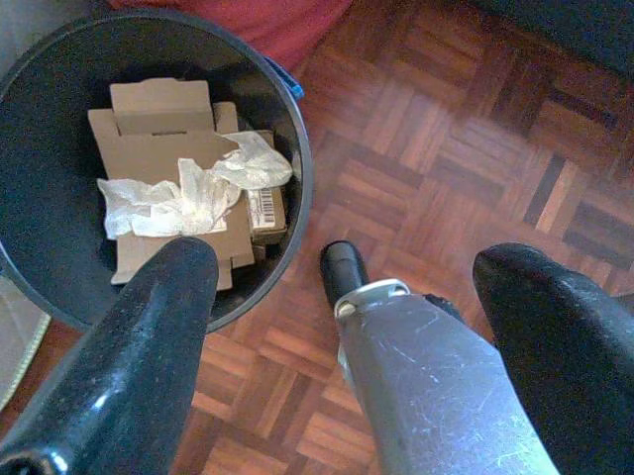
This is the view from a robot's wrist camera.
Please tell me the depth of the surface at (69, 80) as seen from the camera. No need to be exact.
Answer:
about 0.38m
How far is the surface at (176, 23) from the surface at (494, 274)? No need to be exact.
Answer:
about 0.36m
What is the depth value of the surface at (269, 220)? No need to be exact.
Answer:
about 0.44m
In this picture, how far from the camera is the surface at (176, 23)? No need to be exact.
Answer:
about 0.35m
what is distance of the surface at (154, 82) to the camera
No need to be exact.
Answer:
about 0.42m
What is the distance between the camera and the surface at (544, 125)? No need to be exact.
Answer:
about 0.65m
Quick one: depth of the surface at (494, 274)? No need to be exact.
Answer:
about 0.09m
Tell me the distance from the viewpoint to the surface at (501, 21). No need to be exact.
Answer:
about 0.64m
